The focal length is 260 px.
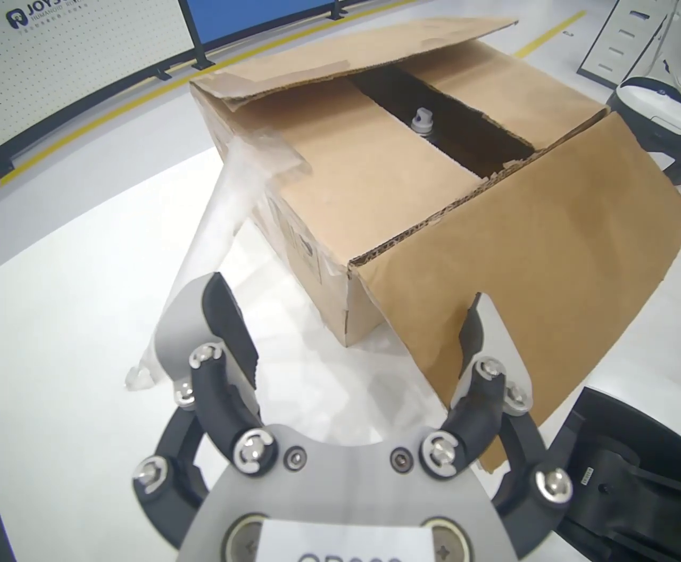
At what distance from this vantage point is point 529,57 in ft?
6.73

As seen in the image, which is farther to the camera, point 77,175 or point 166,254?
point 77,175

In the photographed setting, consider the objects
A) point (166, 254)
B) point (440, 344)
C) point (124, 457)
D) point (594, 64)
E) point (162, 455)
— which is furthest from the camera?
point (594, 64)

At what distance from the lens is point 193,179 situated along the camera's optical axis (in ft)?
1.24

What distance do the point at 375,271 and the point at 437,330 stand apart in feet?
0.14

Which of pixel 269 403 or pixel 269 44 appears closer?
pixel 269 403

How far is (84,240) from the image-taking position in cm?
32.3

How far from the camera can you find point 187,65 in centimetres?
178.3

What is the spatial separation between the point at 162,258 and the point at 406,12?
3.57 metres

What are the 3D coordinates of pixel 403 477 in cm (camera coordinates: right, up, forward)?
(1.4, -4.8, 6.0)

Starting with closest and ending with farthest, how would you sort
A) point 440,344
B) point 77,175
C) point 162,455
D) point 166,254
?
1. point 162,455
2. point 440,344
3. point 166,254
4. point 77,175

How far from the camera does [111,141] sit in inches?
54.26

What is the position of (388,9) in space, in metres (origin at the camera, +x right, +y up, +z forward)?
(0.431, 2.830, 2.451)

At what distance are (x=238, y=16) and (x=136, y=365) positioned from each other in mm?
2644

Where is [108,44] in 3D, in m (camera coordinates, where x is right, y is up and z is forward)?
(-1.433, 1.421, 1.346)

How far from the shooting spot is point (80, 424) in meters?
0.23

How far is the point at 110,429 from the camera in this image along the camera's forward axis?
0.741 feet

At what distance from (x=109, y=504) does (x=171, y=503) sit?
249mm

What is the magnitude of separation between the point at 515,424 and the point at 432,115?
0.30m

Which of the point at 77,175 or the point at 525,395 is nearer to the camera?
the point at 525,395

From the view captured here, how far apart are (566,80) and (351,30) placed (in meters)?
1.88

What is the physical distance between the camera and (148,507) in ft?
0.21

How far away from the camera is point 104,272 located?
301mm
